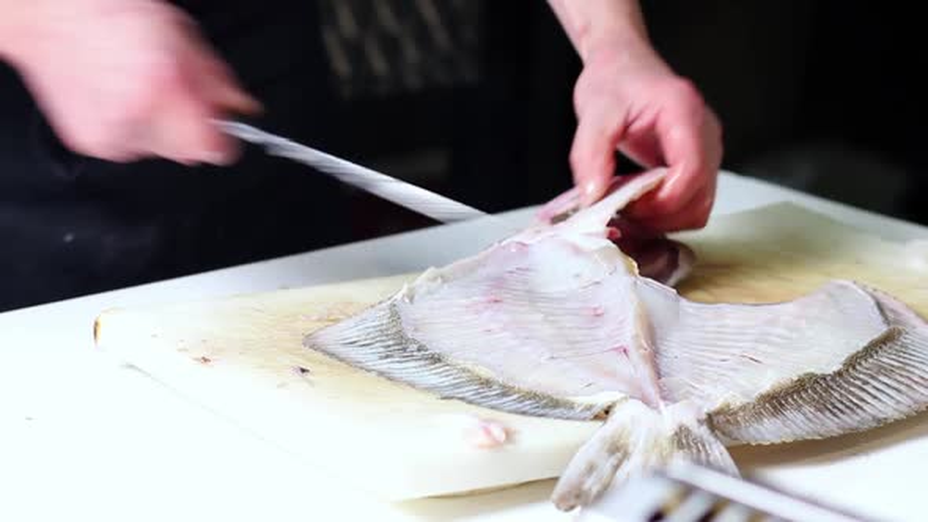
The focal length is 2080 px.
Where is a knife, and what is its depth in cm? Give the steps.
Pixel: (357, 176)
Edges: (219, 123), (486, 214)
Span in pixels = sqrt((486 - 219)**2 + (214 - 123)**2) = 282 px
Real span ~ 19.0 cm
Depth = focal length * real span / span in pixels = 2080 * 19.0 / 282 = 140.1 cm
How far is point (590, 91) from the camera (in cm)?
161.5
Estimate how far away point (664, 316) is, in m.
1.370
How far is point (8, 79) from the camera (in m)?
1.636
